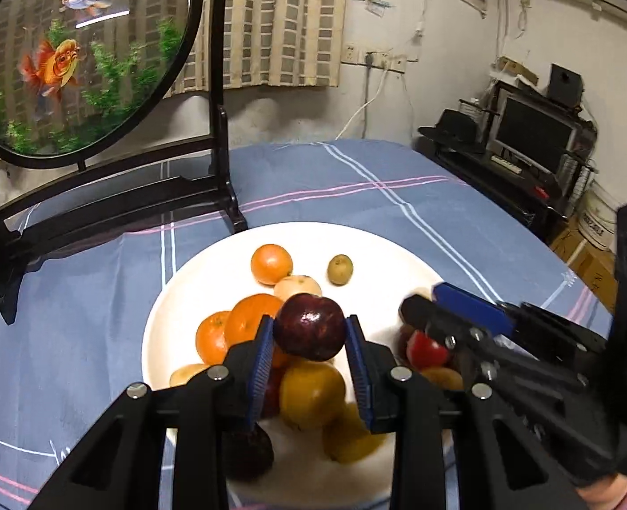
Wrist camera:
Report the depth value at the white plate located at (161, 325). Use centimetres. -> 18.1 cm
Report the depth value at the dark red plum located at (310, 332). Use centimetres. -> 10.6 cm
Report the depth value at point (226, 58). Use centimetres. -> 63.0 cm
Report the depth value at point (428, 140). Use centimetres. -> 118.8 cm
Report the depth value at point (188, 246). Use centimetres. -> 29.3 cm
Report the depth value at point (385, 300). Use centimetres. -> 24.6 cm
